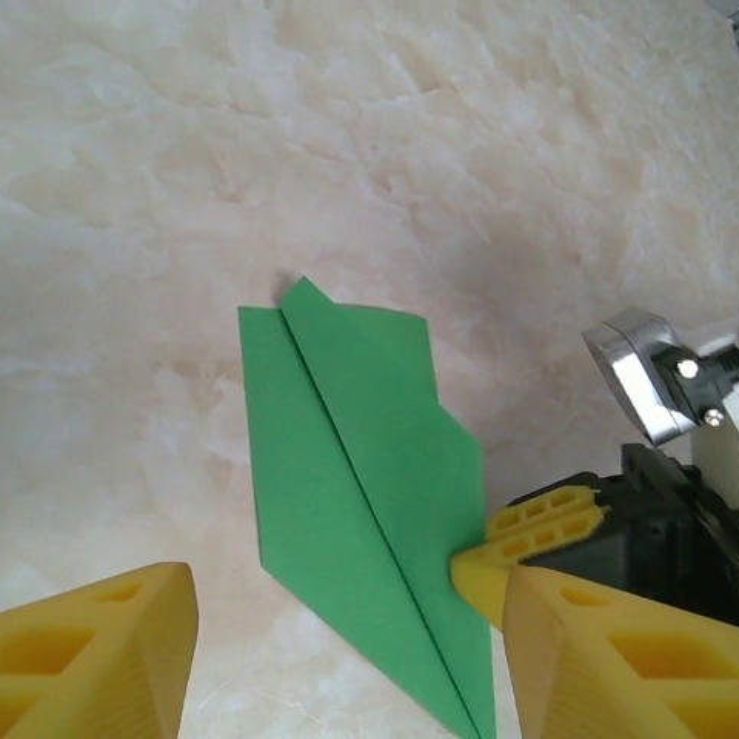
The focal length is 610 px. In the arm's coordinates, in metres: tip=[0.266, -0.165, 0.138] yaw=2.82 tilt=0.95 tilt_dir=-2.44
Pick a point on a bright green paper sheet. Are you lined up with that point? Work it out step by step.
Bright green paper sheet: pixel (367, 476)
Where the gripper would land if lowered vertically: (117, 581)
Offset right in the image ~ 0.096 m
Offset up in the image ~ 0.041 m
Image right, in the arm's axes = (cos(yaw), sin(yaw)) = (cos(2.82), sin(2.82)) = (-0.949, 0.316)
Image up, in the arm's axes = (-sin(yaw), cos(yaw)) = (-0.316, -0.949)
Move = offset right * image right + offset up * image up = 0.096 * (-0.949, 0.316) + 0.041 * (-0.316, -0.949) = (-0.104, -0.009) m
Target = tip + move = (0.266, -0.165) + (-0.104, -0.009) = (0.162, -0.174) m
Distance to move = sqrt((-0.104)**2 + (-0.009)**2) = 0.104 m
Lined up (within 0.02 m)? 0.104 >= 0.02, so no
